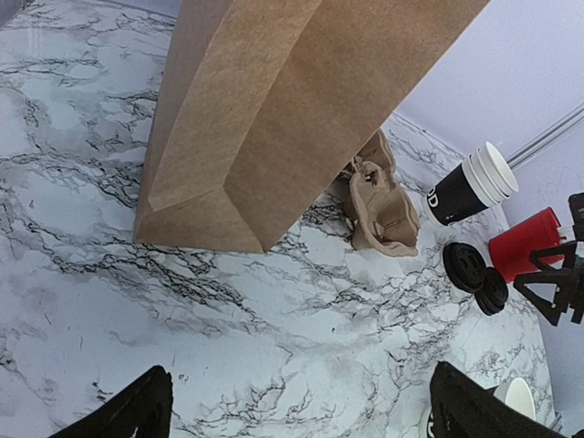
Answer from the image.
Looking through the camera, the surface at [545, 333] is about 22 inches away.
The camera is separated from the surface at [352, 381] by 10 inches.
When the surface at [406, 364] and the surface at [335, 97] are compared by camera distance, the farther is the surface at [406, 364].
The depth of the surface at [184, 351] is 8 inches.
